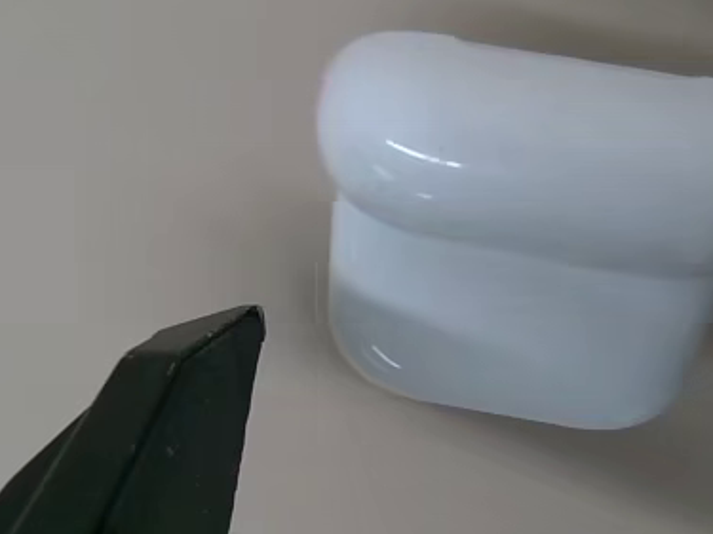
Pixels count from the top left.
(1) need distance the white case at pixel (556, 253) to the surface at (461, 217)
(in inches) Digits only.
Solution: 0.5
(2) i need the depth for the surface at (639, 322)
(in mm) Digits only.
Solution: 87
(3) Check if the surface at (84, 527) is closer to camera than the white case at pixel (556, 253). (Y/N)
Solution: Y
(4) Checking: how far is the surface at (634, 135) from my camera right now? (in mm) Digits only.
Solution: 74
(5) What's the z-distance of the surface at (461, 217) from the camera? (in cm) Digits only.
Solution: 8.1
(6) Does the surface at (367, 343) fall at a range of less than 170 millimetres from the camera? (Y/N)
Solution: Y
